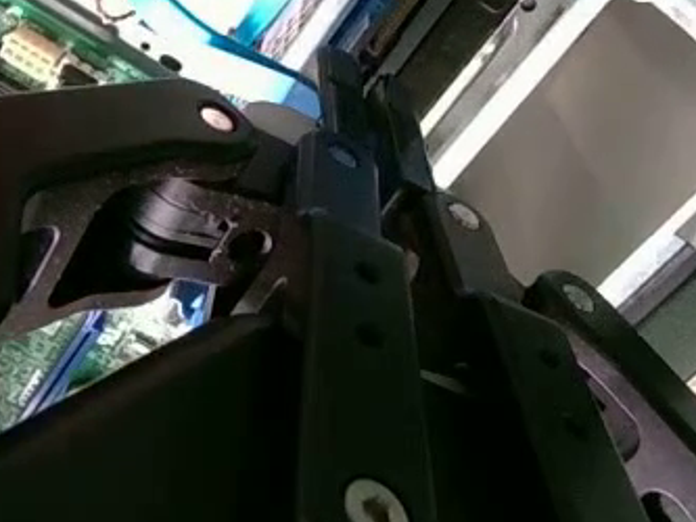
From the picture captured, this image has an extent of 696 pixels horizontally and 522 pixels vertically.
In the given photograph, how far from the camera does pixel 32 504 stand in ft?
0.204

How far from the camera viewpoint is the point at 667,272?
171mm

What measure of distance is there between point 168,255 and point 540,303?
0.176 feet

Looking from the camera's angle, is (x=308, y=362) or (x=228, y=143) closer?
(x=308, y=362)

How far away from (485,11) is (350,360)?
3.86 inches

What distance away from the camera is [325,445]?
0.230 ft

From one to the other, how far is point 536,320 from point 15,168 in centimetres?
6.3

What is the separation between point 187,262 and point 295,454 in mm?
47

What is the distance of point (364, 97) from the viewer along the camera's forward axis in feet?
0.510

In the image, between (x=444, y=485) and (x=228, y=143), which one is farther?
(x=228, y=143)

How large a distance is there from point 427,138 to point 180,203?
81mm

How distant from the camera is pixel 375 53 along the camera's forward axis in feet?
0.533

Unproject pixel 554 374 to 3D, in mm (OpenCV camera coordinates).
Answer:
(23, 12, 96)

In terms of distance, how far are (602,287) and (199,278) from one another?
96 millimetres

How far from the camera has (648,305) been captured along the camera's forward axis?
17.1 cm

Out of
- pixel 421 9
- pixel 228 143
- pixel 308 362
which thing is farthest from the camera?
pixel 421 9

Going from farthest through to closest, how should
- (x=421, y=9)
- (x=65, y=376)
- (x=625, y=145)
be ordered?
(x=65, y=376)
(x=625, y=145)
(x=421, y=9)

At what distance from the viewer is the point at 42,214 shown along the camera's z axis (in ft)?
0.284

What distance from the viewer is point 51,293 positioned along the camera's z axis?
100mm

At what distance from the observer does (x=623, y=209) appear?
206mm

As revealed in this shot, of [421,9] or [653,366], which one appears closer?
[653,366]

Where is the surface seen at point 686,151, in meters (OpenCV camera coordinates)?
(0.075, -0.025, 0.186)

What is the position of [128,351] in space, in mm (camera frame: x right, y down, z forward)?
(-101, 41, 382)
